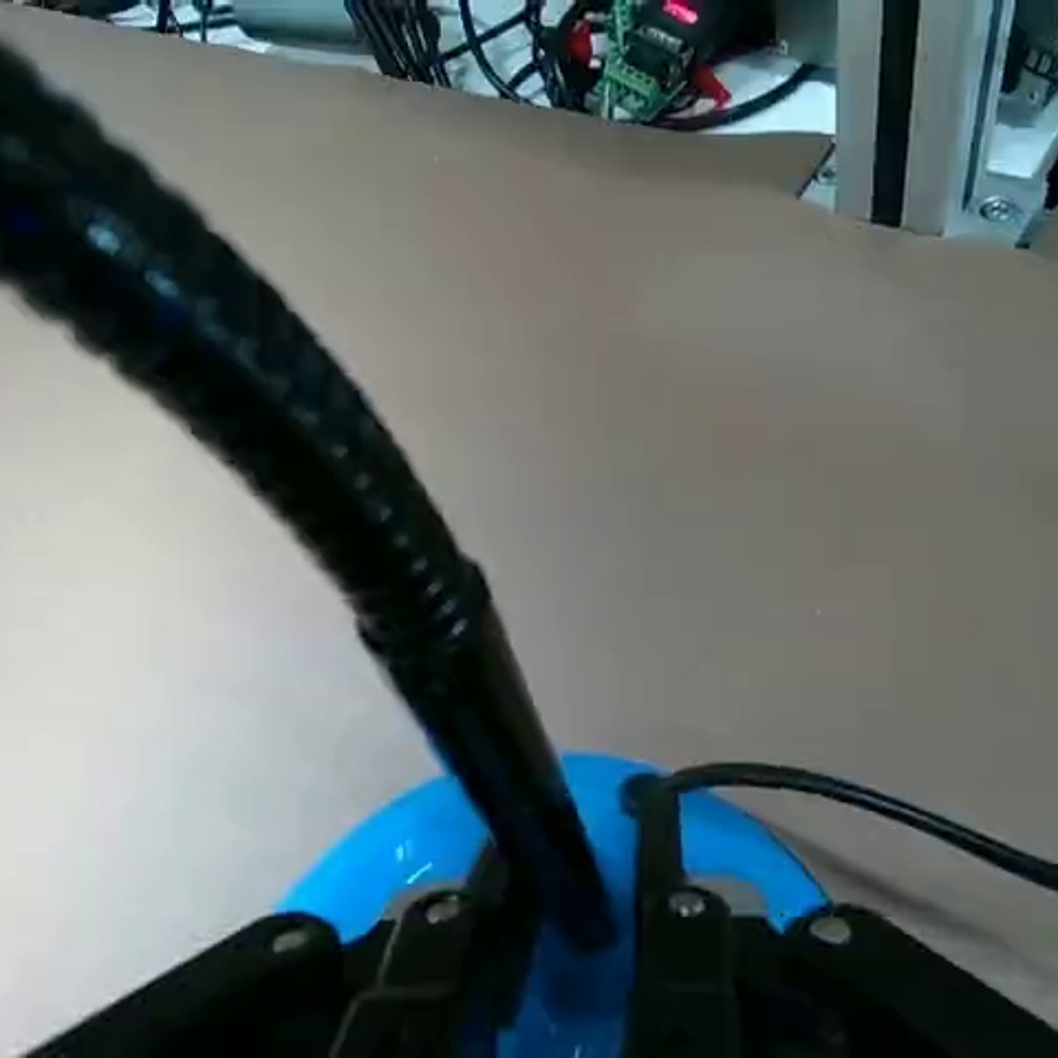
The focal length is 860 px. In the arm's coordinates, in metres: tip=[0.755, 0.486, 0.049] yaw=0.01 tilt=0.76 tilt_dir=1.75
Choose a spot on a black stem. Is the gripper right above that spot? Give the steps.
Black stem: pixel (331, 532)
Where the gripper would land: (595, 831)
Error right in the picture ~ 0.004 m
Error up in the picture ~ -0.011 m (as if seen from straight overhead; perspective puts the point's pixel above the landing spot)
Picture right, in the arm's axes = (cos(yaw), sin(yaw)) = (cos(0.01), sin(0.01)) = (1.000, 0.010)
Picture up, in the arm's axes = (-sin(yaw), cos(yaw)) = (-0.010, 1.000)
Move = error right * picture right + error up * picture up = 0.004 * (1.000, 0.010) + (-0.011) * (-0.010, 1.000) = (0.004, -0.011) m
Goal = tip + move = (0.755, 0.486) + (0.004, -0.011) = (0.759, 0.475) m
Length of the move = sqrt(0.004**2 + (-0.011)**2) = 0.012 m
Lined up (within 0.02 m)? 0.012 < 0.02, so yes
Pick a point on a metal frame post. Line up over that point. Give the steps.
Metal frame post: pixel (929, 113)
Where the gripper would land: (595, 831)
Error right in the picture ~ 0.096 m
Error up in the picture ~ 0.197 m
Picture right, in the arm's axes = (cos(yaw), sin(yaw)) = (cos(0.01), sin(0.01)) = (1.000, 0.010)
Picture up, in the arm's axes = (-sin(yaw), cos(yaw)) = (-0.010, 1.000)
Move = error right * picture right + error up * picture up = 0.096 * (1.000, 0.010) + 0.197 * (-0.010, 1.000) = (0.094, 0.198) m
Goal = tip + move = (0.755, 0.486) + (0.094, 0.198) = (0.849, 0.684) m
Length of the move = sqrt(0.094**2 + 0.198**2) = 0.219 m
Lined up before moving (within 0.02 m)? 0.219 >= 0.02, so no
